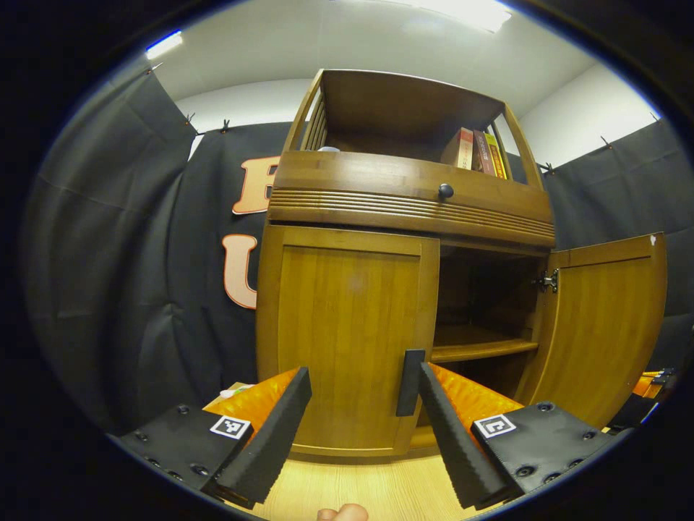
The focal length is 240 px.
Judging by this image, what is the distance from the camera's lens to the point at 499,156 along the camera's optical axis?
0.519 meters

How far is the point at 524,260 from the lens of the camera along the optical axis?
430 millimetres

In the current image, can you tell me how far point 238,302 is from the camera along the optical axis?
32.83 inches

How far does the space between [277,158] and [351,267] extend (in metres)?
0.827

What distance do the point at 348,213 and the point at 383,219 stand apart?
0.177ft

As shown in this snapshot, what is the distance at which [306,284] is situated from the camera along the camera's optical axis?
33.8 centimetres

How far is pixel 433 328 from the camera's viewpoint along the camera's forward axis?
33.3 centimetres

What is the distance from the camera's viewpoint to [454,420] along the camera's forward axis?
0.070m

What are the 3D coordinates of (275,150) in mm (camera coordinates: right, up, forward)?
(-338, 573, 917)

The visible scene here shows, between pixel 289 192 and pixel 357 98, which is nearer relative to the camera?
pixel 289 192

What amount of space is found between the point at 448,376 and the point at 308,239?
0.281 metres

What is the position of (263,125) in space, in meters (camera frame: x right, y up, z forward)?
(-0.446, 0.791, 0.954)

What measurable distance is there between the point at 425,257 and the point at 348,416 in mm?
338

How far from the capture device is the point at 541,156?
0.980 meters

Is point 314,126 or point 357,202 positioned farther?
point 314,126

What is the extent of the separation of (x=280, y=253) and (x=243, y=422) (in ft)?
0.956

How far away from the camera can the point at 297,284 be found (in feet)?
1.106

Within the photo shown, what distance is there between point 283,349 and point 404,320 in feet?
0.639

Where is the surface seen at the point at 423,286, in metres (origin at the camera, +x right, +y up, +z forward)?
(0.117, -0.045, 0.341)

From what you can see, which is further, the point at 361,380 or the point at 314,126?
the point at 314,126

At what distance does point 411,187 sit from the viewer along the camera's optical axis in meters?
0.355
